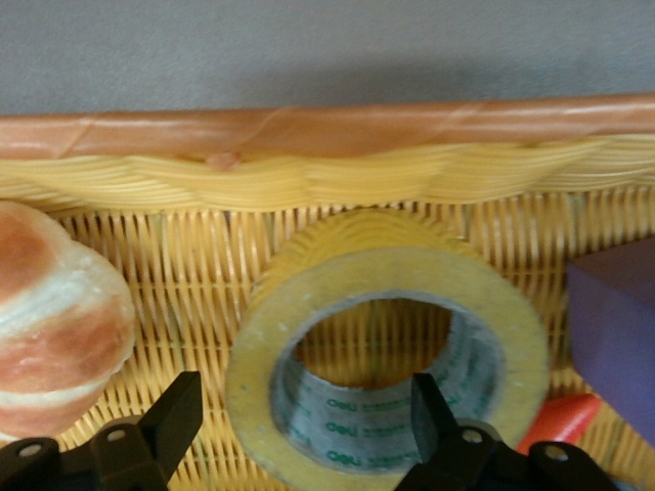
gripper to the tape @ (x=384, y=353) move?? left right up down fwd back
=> Move 0.036 m to the right, 0.010 m up and 0.028 m forward.
